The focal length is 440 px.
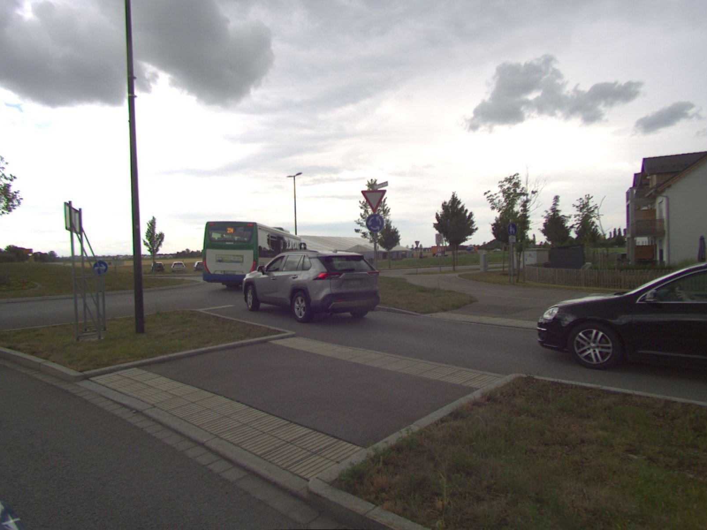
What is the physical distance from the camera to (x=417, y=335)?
27.5ft

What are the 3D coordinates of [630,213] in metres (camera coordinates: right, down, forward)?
(23.44, -4.21, 39.04)

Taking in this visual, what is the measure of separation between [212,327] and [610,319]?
6943mm

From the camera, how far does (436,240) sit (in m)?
39.3

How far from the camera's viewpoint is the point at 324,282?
9.40 metres

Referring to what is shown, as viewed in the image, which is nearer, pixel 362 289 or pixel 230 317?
pixel 362 289

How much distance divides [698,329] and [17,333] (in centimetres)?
1091

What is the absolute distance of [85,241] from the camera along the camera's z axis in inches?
331

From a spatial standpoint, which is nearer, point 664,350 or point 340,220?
point 664,350

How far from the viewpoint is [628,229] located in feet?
136

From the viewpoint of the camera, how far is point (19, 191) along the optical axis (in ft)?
73.6

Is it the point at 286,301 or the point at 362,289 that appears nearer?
the point at 362,289

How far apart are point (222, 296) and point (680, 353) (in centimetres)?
1441

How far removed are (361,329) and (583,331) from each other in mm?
4234

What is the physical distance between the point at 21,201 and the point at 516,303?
24.2 metres

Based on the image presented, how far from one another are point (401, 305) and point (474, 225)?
2826 cm

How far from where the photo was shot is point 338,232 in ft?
46.9

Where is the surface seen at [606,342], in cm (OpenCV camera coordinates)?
(323, 96, 589)

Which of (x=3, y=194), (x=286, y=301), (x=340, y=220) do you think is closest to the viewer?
(x=286, y=301)

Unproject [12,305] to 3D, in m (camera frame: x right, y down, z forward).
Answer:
(-11.07, 1.27, 13.61)

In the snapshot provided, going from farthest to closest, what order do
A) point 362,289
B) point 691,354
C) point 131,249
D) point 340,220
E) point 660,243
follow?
point 660,243 → point 340,220 → point 362,289 → point 131,249 → point 691,354

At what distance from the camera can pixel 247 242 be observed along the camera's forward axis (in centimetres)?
1841

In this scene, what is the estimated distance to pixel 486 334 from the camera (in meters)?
8.45
